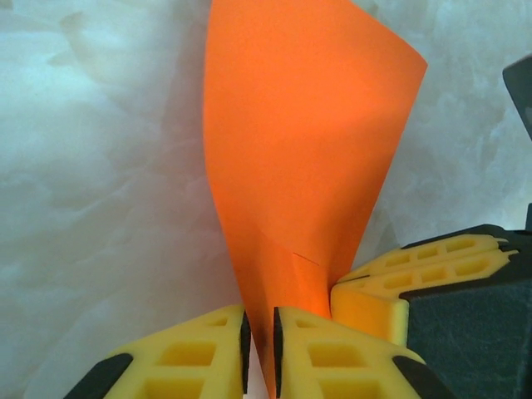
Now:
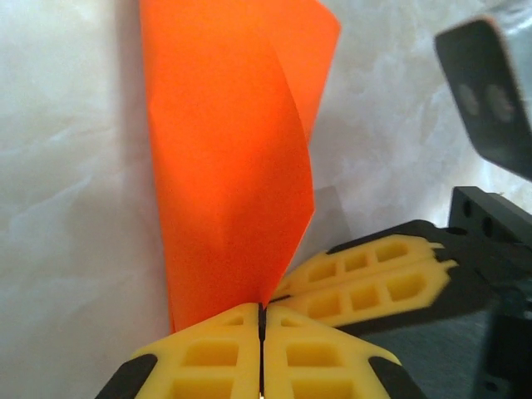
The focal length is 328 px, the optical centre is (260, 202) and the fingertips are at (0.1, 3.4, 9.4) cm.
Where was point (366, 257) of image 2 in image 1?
[437, 249]
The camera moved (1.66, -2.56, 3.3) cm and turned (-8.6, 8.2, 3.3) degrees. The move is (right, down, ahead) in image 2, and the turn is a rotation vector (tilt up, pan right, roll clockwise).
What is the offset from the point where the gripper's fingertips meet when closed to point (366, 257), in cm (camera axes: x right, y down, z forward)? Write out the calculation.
Same point in image 1: (437, 249)
Lens distortion: small
Without the rotation = (437, 249) rotated by (8.6, -8.2, -3.3) degrees = (380, 190)
Parallax in y = 190 − 257 = -67 px
Pixels from centre = 190 − 202 = -12 px
Depth = (focal length × move down − pixels from centre × move ahead) ÷ parallax = (328 × (-2.56) − (-12) × 3.3) ÷ (-67) = (-839.68 − (-39.6)) ÷ (-67) = -800.08 ÷ (-67) = 11.9 cm
Right of the camera = (x − centre x) × depth ÷ focal length = (366 − 260) × 11.9 ÷ 328 = 3.8 cm
Down from the camera = (y − centre y) × depth ÷ focal length = (257 − 202) × 11.9 ÷ 328 = 2.0 cm
Offset = (right, down, depth) − fingertips = (3.8, 2.0, 11.9) − (0.1, 3.4, 9.4) = (3.7, -1.4, 2.5) cm
Between the fingers? no
